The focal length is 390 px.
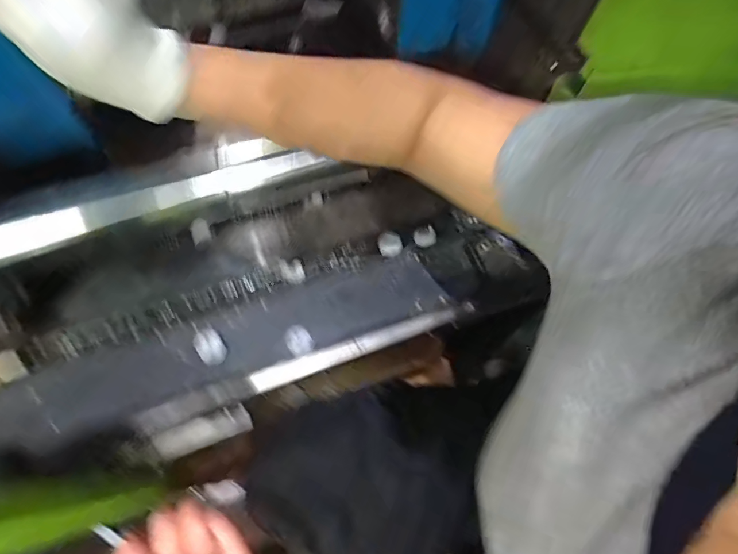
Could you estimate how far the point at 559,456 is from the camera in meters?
0.212

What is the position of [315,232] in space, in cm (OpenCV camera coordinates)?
(-7.4, -6.0, 53.3)

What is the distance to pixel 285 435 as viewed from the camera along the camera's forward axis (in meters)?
0.425

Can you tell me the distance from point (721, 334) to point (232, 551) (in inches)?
11.89

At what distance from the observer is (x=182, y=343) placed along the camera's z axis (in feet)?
1.581

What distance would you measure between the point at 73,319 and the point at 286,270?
0.850 feet

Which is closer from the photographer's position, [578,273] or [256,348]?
[578,273]

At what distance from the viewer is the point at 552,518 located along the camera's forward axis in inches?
8.29

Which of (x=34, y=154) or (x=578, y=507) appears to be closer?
(x=578, y=507)

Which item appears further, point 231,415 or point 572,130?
point 231,415

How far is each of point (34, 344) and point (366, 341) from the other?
40.0 cm

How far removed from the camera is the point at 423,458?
0.442m

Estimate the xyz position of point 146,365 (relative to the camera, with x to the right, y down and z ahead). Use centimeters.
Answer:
(-26.9, 10.6, 47.3)

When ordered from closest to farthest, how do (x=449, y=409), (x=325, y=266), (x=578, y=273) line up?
(x=578, y=273) < (x=449, y=409) < (x=325, y=266)

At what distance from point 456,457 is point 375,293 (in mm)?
214

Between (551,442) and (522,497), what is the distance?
4.2cm

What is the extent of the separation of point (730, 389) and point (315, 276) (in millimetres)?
411

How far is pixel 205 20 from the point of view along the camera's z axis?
2.381ft

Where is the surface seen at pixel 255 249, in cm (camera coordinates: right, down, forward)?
(-15.1, -3.7, 52.0)

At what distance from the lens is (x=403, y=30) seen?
0.530m

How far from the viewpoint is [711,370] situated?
0.160 metres

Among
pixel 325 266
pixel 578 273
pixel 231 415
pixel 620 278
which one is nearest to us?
pixel 620 278

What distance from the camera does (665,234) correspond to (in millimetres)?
167
